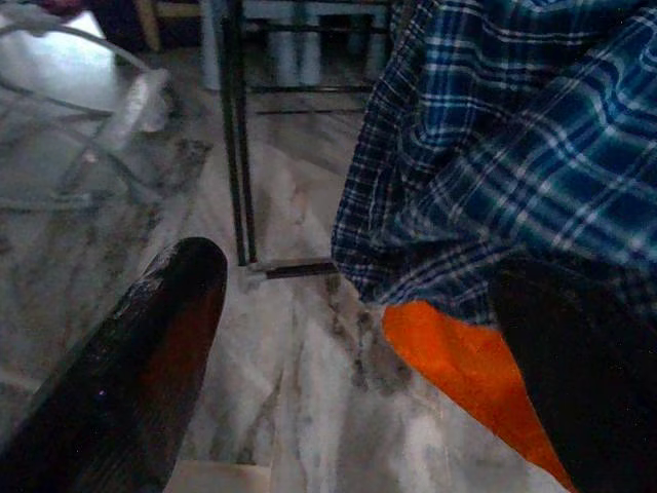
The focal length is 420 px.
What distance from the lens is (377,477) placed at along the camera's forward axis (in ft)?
2.082

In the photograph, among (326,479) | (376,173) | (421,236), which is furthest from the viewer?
(326,479)

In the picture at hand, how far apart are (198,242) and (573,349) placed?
0.077m

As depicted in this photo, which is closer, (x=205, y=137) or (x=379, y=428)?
(x=379, y=428)

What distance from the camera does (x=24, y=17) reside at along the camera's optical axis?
3.011 ft

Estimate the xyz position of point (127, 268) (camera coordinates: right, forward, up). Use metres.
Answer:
(-0.411, 0.831, -0.044)

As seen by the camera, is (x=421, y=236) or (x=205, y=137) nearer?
(x=421, y=236)

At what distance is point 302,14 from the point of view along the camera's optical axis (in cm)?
119.9

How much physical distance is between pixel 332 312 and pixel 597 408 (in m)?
0.755

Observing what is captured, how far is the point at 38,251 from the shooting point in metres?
0.835

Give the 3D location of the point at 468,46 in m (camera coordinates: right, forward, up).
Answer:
(0.054, 0.160, 0.078)

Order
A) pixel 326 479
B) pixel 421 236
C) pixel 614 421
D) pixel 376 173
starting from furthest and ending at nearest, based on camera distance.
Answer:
pixel 326 479 > pixel 376 173 > pixel 421 236 > pixel 614 421

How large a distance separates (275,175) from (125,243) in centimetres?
38.1

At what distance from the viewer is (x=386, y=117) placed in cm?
25.6

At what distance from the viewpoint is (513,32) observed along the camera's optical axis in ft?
0.491

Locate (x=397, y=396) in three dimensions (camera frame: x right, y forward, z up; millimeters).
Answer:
(116, 718, -262)

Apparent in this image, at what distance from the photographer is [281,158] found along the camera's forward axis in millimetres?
1078

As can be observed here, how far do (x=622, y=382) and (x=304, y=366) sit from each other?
711 mm

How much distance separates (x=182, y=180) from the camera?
993 millimetres

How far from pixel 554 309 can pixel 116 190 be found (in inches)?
40.11

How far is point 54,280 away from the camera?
2.622 feet

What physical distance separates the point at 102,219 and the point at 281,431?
1.968 feet

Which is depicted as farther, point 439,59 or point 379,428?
point 379,428
